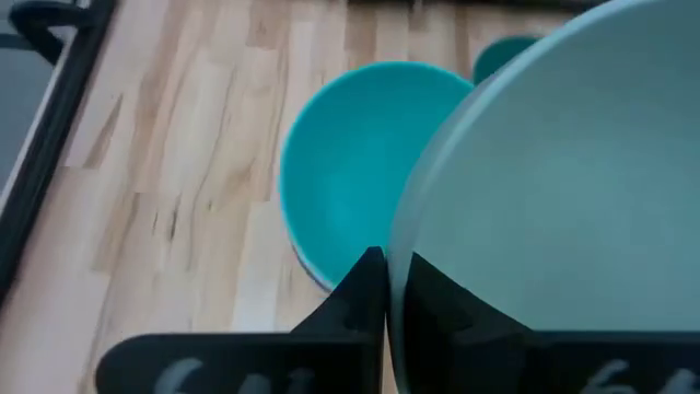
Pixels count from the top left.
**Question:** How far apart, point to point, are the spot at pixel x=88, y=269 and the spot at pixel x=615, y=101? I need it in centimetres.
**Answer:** 45.5 centimeters.

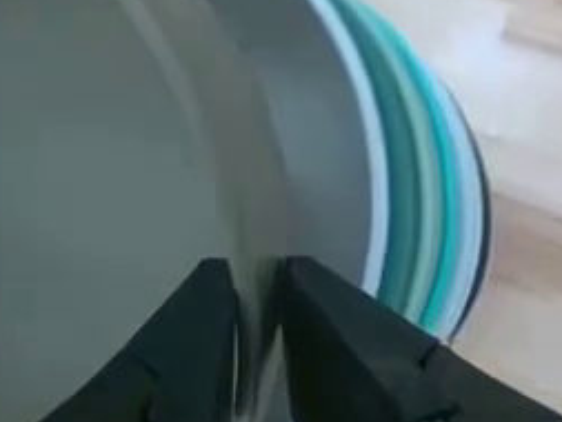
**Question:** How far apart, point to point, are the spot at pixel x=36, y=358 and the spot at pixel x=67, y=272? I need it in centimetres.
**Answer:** 2.1 centimeters.

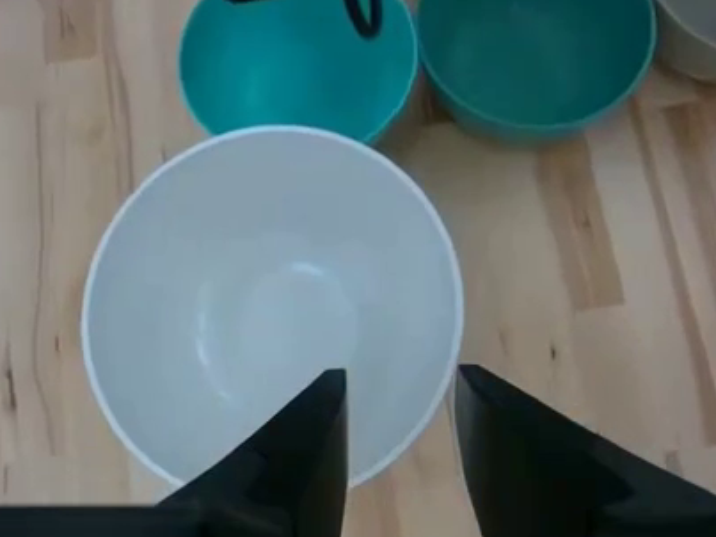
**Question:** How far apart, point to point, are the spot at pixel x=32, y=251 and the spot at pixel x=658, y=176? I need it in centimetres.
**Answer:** 45.7 centimeters.

